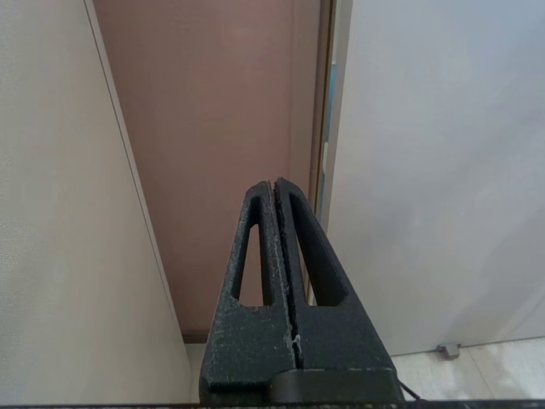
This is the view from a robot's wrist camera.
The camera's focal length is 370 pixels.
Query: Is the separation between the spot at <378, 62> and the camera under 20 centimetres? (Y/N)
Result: N.
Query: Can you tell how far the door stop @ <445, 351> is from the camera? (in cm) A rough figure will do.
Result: 86
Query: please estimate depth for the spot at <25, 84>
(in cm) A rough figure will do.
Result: 26
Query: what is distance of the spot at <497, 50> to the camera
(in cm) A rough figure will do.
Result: 47
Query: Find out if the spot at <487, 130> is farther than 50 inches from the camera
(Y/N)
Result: N.
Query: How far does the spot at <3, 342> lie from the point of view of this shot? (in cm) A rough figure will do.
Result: 21
